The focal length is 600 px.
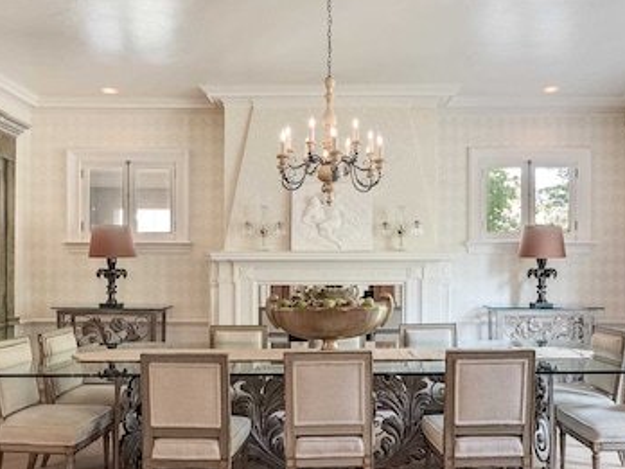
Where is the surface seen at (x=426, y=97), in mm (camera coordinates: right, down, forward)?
(1108, -1305, 5856)

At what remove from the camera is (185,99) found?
6258 mm

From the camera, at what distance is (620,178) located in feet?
20.0

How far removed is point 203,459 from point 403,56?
3.57m

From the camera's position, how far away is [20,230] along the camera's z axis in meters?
6.21

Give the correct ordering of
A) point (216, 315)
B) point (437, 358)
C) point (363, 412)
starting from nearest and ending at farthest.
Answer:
point (363, 412)
point (437, 358)
point (216, 315)

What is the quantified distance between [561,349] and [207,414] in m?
2.37

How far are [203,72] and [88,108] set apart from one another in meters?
1.59

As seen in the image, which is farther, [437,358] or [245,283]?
[245,283]

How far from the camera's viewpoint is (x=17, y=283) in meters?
6.06

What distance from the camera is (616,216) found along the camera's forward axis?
608 centimetres

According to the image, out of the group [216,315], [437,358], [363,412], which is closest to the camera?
[363,412]

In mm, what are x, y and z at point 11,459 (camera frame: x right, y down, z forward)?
(-2041, 1532, 4051)

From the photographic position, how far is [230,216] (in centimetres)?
589

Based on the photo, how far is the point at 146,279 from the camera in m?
6.21

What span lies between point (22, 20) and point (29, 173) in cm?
227

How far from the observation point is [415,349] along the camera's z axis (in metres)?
3.73

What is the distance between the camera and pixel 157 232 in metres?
6.24

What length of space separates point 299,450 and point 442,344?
1.61 metres

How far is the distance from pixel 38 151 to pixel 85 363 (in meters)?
3.55

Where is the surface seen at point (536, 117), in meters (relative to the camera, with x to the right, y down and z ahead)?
(2.31, -1.19, 6.21)

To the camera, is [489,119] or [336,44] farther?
[489,119]

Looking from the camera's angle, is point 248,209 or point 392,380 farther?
point 248,209
